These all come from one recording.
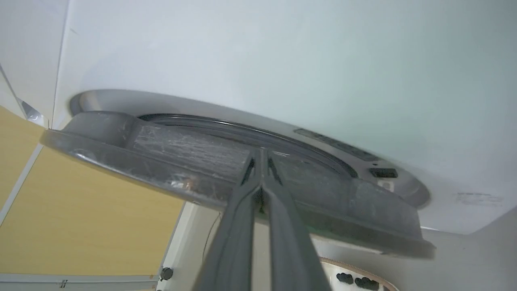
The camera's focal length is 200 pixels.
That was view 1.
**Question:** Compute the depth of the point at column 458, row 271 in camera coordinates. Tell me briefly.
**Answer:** The point at column 458, row 271 sits 43.3cm from the camera.

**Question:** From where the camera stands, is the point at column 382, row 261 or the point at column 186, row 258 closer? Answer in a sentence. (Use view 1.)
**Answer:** Between the point at column 382, row 261 and the point at column 186, row 258, the lens is nearest to the point at column 382, row 261.

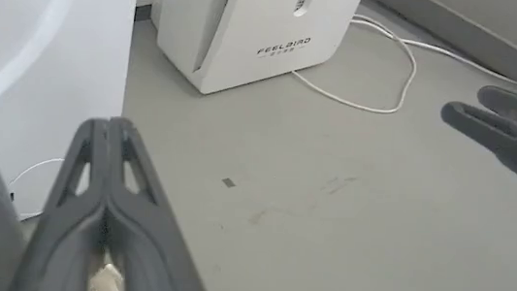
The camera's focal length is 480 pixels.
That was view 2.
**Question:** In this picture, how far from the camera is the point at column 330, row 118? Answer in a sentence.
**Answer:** The estimated depth of the point at column 330, row 118 from the camera is 108.1cm.

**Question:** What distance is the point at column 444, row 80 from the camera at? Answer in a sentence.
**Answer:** Along the camera's viewing axis, the point at column 444, row 80 is 130.4cm out.

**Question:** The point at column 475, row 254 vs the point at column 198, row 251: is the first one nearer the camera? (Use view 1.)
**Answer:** yes

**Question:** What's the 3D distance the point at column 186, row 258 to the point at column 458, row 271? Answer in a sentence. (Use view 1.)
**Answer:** A straight line from the point at column 186, row 258 to the point at column 458, row 271 would be 116.5cm long.

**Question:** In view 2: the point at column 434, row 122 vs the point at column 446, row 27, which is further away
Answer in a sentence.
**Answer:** Of the point at column 434, row 122 and the point at column 446, row 27, the one farther from the camera is the point at column 446, row 27.

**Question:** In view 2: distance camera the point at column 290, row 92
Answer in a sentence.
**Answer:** The range from the camera to the point at column 290, row 92 is 111.4cm.

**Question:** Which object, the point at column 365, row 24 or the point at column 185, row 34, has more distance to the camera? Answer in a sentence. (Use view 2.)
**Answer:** Of the pair the point at column 365, row 24 and the point at column 185, row 34, the one farther out is the point at column 365, row 24.

